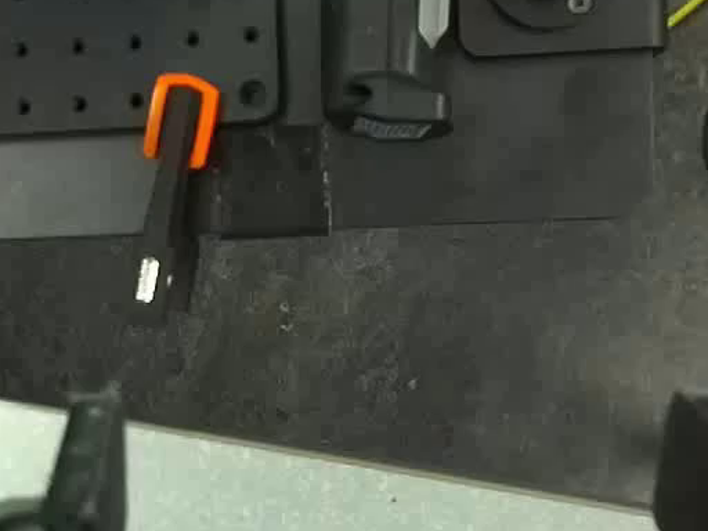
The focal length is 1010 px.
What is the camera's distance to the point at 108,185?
45.5cm

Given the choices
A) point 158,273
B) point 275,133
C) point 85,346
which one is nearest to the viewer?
point 158,273

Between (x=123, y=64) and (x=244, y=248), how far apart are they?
34.12 inches

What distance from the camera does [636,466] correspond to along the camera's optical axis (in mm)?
1336

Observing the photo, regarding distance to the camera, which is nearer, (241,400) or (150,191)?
(150,191)

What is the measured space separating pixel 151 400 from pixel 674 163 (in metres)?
0.720

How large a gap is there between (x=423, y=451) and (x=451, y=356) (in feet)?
0.417

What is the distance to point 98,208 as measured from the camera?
1.492 ft

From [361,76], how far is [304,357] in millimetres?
922

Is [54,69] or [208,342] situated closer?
[54,69]

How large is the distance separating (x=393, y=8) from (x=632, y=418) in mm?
1033

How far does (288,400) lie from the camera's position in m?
1.306

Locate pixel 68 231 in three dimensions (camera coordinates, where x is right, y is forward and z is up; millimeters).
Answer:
(-131, 454, 16)

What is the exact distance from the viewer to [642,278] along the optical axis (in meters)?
1.341

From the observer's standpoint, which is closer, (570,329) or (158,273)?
(158,273)

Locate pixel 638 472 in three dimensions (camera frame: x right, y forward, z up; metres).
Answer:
(0.349, 1.336, -0.261)

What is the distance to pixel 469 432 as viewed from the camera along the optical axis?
1.322 meters

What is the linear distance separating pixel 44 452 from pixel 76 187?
125mm

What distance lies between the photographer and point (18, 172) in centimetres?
45.3

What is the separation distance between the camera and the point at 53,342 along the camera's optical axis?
50.59 inches

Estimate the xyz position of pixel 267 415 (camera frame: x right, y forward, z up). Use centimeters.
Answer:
(-11.3, 130.4, -19.4)

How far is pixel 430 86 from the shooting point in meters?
0.418

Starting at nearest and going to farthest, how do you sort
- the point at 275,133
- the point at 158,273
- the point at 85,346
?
the point at 158,273 → the point at 275,133 → the point at 85,346
